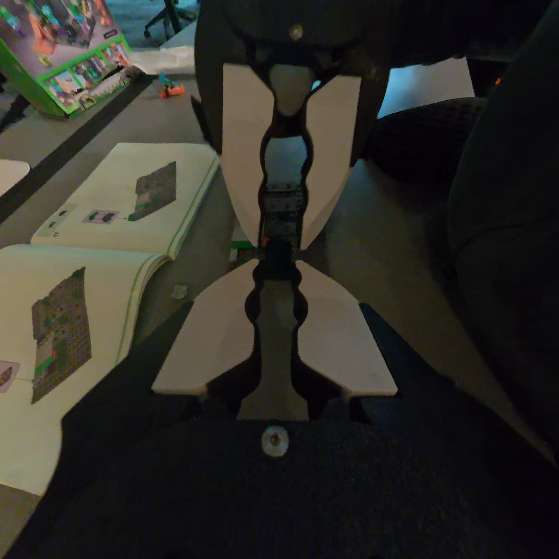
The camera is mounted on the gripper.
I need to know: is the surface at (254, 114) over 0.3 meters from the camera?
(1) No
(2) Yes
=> (1) No
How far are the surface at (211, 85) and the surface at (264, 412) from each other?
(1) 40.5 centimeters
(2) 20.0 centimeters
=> (2) 20.0 centimeters
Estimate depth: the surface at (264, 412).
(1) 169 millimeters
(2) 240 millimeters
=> (1) 169 millimeters
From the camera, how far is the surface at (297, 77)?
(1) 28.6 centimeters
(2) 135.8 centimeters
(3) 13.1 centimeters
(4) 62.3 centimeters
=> (3) 13.1 centimeters
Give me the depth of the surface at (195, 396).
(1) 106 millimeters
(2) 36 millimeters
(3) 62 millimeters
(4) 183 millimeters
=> (3) 62 millimeters
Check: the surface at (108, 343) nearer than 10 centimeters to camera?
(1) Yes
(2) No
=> (2) No
